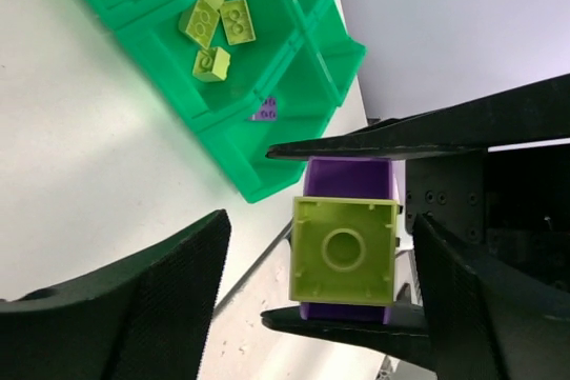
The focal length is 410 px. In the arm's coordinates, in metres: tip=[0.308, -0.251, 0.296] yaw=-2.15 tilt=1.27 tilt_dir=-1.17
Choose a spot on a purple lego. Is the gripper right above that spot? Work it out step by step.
Purple lego: pixel (347, 178)
Where the gripper would land: (318, 216)
Offset right in the image ~ 0.008 m
Offset up in the image ~ 0.015 m
Image right, in the arm's axes = (cos(yaw), sin(yaw)) = (cos(-2.15), sin(-2.15)) = (-0.547, -0.837)
Image up, in the arm's axes = (-sin(yaw), cos(yaw)) = (0.837, -0.547)
Move = offset right * image right + offset up * image up = 0.008 * (-0.547, -0.837) + 0.015 * (0.837, -0.547) = (0.008, -0.015) m
Target = tip + move = (0.308, -0.251) + (0.008, -0.015) = (0.316, -0.266) m
Distance to move = sqrt(0.008**2 + (-0.015)**2) = 0.017 m
Lined up (within 0.02 m)? 0.017 < 0.02, so yes
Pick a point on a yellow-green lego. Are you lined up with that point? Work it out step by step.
Yellow-green lego: pixel (342, 260)
Where the gripper would land: (318, 216)
Offset right in the image ~ 0.001 m
Offset up in the image ~ -0.015 m
Image right, in the arm's axes = (cos(yaw), sin(yaw)) = (cos(-2.15), sin(-2.15)) = (-0.547, -0.837)
Image up, in the arm's axes = (-sin(yaw), cos(yaw)) = (0.837, -0.547)
Move = offset right * image right + offset up * image up = 0.001 * (-0.547, -0.837) + (-0.015) * (0.837, -0.547) = (-0.013, 0.007) m
Target = tip + move = (0.308, -0.251) + (-0.013, 0.007) = (0.295, -0.244) m
Distance to move = sqrt((-0.013)**2 + 0.007**2) = 0.015 m
Lined up (within 0.02 m)? 0.015 < 0.02, so yes
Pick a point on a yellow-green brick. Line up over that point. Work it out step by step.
Yellow-green brick: pixel (211, 65)
Where the gripper would land: (318, 216)
Offset right in the image ~ 0.188 m (measured parallel to the ground, though from here the point appears left of the landing spot)
Offset up in the image ~ 0.137 m
Image right, in the arm's axes = (cos(yaw), sin(yaw)) = (cos(-2.15), sin(-2.15)) = (-0.547, -0.837)
Image up, in the arm's axes = (-sin(yaw), cos(yaw)) = (0.837, -0.547)
Move = offset right * image right + offset up * image up = 0.188 * (-0.547, -0.837) + 0.137 * (0.837, -0.547) = (0.012, -0.232) m
Target = tip + move = (0.308, -0.251) + (0.012, -0.232) = (0.320, -0.483) m
Distance to move = sqrt(0.012**2 + (-0.232)**2) = 0.232 m
Lined up before the move (within 0.02 m)? 0.232 >= 0.02, so no
